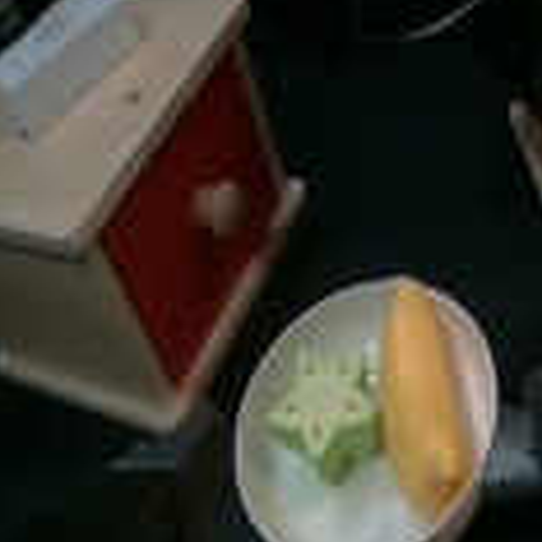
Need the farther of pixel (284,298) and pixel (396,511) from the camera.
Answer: Pixel (284,298)
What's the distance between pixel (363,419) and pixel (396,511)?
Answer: About 3.2 cm
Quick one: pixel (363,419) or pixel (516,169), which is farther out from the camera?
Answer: Pixel (516,169)
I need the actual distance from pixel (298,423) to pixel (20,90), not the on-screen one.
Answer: About 17.5 cm
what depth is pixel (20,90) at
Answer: About 35.5 cm
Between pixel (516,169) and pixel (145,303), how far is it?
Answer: About 21.4 cm
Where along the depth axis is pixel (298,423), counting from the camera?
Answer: About 31.0 cm
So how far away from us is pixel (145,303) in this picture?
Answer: About 34.1 cm
